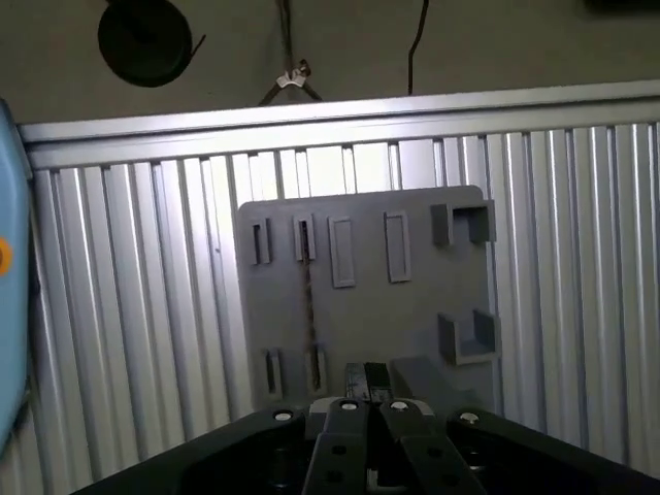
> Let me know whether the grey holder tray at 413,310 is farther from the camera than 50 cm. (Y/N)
N
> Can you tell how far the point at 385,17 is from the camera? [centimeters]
Roughly 112.5 cm.
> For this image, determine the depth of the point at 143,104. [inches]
Approximately 43.0 in.
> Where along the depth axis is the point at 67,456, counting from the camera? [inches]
Estimated at 13.3 in.
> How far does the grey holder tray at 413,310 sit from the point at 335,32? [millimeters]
1009 mm or so.
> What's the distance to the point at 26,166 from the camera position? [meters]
Approximately 0.303 m.
